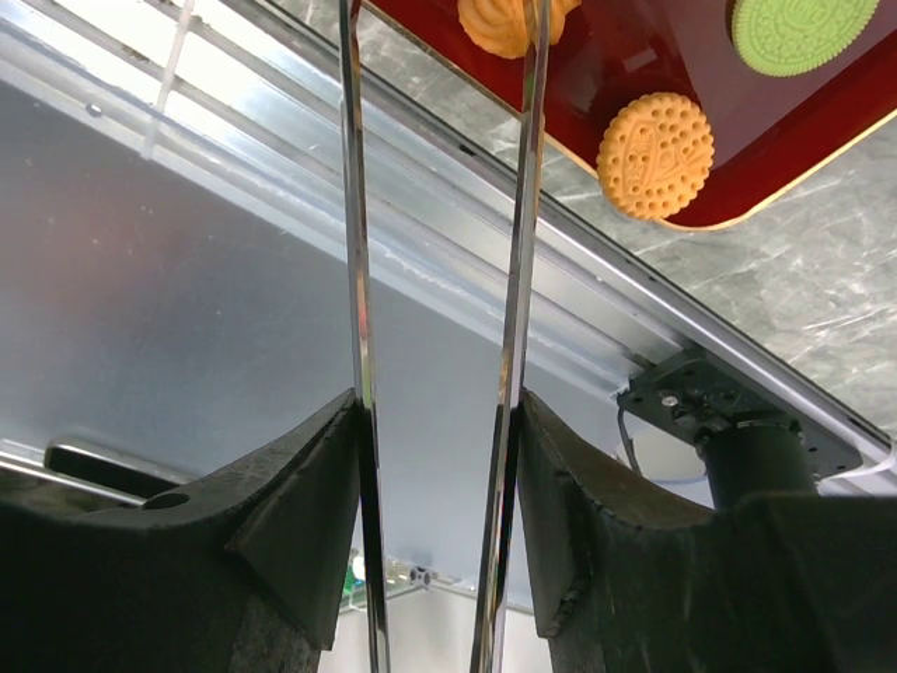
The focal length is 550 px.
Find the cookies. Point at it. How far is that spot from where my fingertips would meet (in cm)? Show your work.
Where the fingertips would meet: at (439, 402), depth ≈ 14.9 cm
Cookies: at (656, 153), depth ≈ 21.5 cm
Forward = object depth − fingertip depth = 21.5 − 14.9 = 6.6 cm
Right of the fingertips ≈ 8.3 cm
Down from the fingertips ≈ -8.9 cm
Distance = √(forward² + right² + down²) = √(6.6² + 8.3² + (-8.9)²) = 13.8 cm
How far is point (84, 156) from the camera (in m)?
0.26
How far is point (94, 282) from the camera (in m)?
0.33
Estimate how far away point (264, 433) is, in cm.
45.4
